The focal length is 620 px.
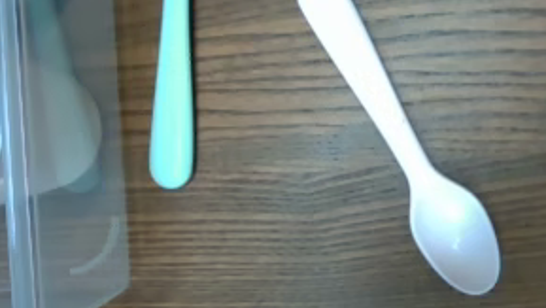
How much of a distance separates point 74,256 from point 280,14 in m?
0.147

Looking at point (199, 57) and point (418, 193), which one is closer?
point (418, 193)

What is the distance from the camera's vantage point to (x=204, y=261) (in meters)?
0.302

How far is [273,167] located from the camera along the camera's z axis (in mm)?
292

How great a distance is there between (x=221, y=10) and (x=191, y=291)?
0.452 ft

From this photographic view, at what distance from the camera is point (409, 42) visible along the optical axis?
275 millimetres

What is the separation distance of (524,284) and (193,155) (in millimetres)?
163

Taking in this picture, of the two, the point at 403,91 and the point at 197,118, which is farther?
the point at 197,118

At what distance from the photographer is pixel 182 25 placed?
0.296 m

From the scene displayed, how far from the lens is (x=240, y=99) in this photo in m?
0.296

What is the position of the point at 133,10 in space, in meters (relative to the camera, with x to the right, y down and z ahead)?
(-0.068, -0.071, 0.309)

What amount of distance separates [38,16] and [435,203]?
0.199 m

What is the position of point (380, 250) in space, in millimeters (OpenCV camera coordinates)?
(50, 44, 280)

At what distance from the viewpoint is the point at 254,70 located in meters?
0.294

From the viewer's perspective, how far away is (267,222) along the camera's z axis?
293mm

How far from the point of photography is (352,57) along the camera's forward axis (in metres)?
0.274

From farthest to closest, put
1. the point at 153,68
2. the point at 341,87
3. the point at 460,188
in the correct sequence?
the point at 153,68 → the point at 341,87 → the point at 460,188

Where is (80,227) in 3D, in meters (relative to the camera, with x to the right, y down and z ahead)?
(-0.090, 0.035, 0.292)

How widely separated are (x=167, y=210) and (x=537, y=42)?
0.189m

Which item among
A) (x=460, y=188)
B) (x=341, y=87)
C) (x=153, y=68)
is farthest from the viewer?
(x=153, y=68)

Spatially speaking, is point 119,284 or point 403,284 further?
point 119,284

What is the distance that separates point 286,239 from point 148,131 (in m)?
0.087

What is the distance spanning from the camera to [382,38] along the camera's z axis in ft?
0.912
